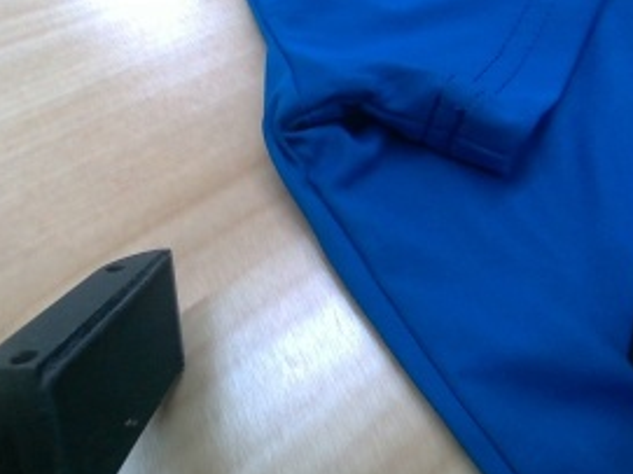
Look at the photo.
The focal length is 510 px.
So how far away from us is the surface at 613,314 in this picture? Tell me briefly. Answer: 8.8 cm, roughly.
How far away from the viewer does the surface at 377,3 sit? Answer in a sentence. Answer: The depth is 13.5 cm.
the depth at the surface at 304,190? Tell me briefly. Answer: 11.5 cm from the camera.
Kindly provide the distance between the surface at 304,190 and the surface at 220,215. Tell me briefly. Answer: approx 2.0 cm
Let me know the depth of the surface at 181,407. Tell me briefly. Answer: Estimated at 9.7 cm.
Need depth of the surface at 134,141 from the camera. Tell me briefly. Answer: Approximately 12.8 cm.
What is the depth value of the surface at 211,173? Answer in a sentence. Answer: Its depth is about 12.2 cm.
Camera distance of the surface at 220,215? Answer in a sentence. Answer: The surface at 220,215 sits about 11.6 cm away.
